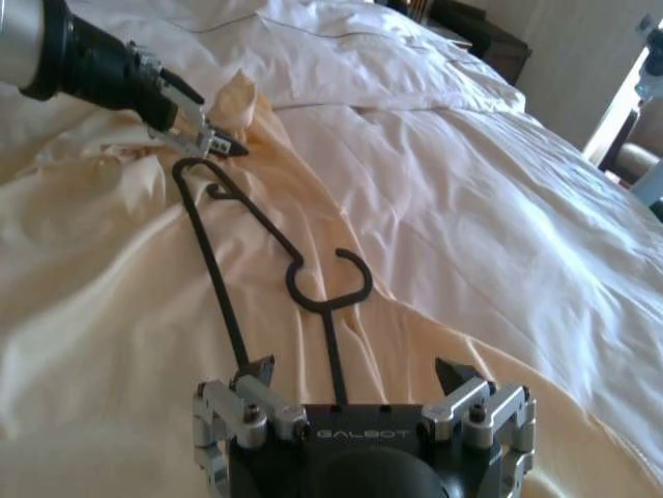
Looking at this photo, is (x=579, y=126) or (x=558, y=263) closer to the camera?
(x=558, y=263)

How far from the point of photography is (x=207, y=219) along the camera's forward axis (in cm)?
37.1

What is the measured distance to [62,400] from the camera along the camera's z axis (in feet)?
0.748

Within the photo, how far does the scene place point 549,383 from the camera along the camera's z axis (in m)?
0.348

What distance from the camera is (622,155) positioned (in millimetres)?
2353

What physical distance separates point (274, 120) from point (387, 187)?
190mm

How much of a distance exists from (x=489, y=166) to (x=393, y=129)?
24.6 centimetres

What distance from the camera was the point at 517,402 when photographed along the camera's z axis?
15.6 cm

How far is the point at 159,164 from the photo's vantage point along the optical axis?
1.248ft

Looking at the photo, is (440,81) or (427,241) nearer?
(427,241)

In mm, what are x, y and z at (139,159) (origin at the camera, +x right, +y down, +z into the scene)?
(-220, -81, 375)

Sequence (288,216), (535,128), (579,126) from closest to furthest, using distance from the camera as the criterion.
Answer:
(288,216) → (535,128) → (579,126)

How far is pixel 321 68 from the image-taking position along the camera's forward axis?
0.663m

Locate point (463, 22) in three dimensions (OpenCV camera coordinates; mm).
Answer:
(862, -1176, 2255)

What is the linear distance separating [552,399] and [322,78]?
0.546 metres

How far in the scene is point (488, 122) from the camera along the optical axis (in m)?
0.951

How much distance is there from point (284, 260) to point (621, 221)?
89.9cm

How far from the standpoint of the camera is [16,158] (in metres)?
0.317

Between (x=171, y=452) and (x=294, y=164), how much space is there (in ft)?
1.019

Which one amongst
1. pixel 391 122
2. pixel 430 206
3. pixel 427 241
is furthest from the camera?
pixel 391 122

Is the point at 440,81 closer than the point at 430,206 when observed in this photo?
No

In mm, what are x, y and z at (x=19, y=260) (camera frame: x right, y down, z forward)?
(-259, 3, 273)

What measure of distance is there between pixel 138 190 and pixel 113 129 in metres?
0.068
